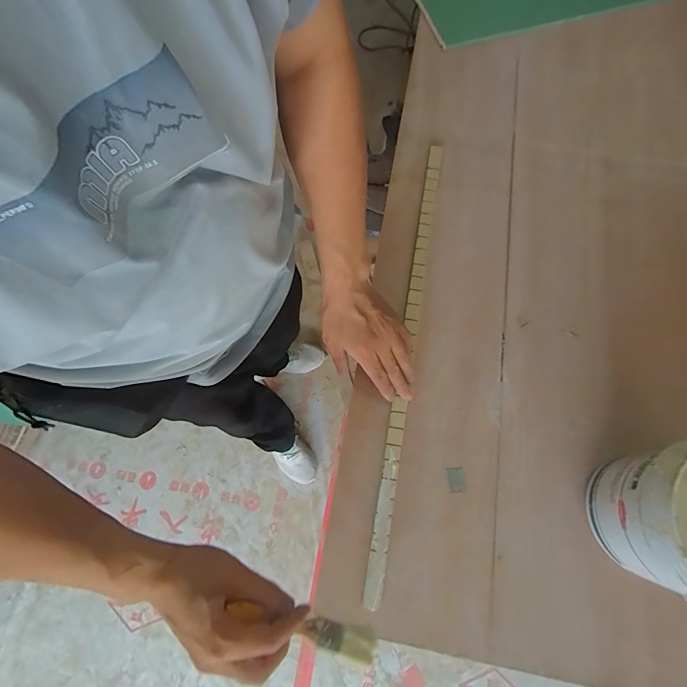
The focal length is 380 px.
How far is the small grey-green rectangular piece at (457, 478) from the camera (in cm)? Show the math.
Edge pixels: (456, 467), (456, 493)
True size ~ 3.4 cm
Size in pixels = 493 - 467 = 26 px
Distance from the camera = focal length * true size / size in pixels = 380 * 3.4 / 26 = 49.7 cm
